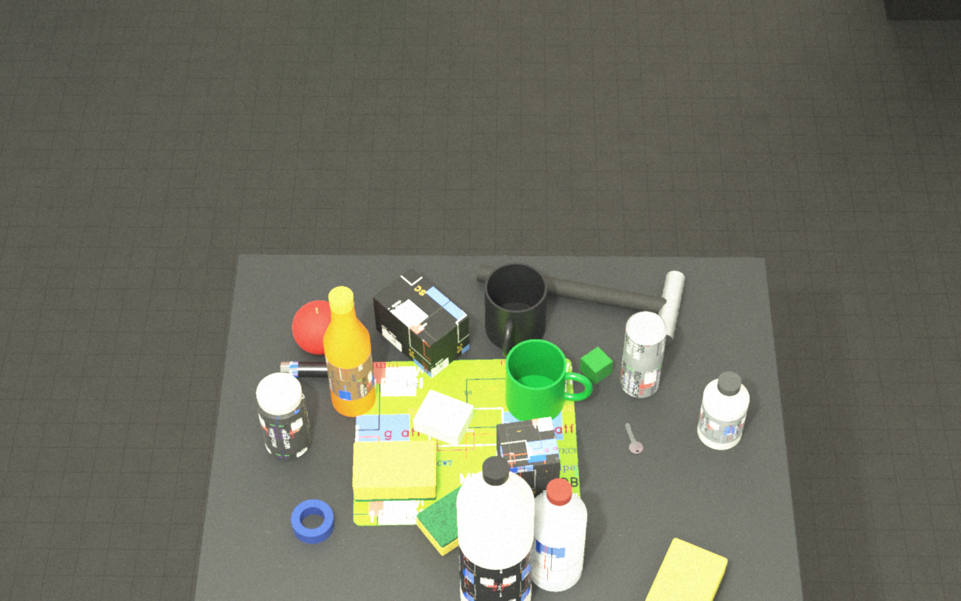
The straight-line distance between the bottle seen at <558, 537> and the jar seen at <283, 415> is 0.4 m.
The estimated depth of the bottle seen at <558, 537> from the camera is 1.9 m.
For point <430, 38> versus the jar seen at <283, 415>, closer to the camera is the jar seen at <283, 415>.
The real-world distance between point <595, 50> and the mug seen at <515, 296> is approximately 1.6 m.
The image puts point <582, 553> at a depth of 2.0 m.
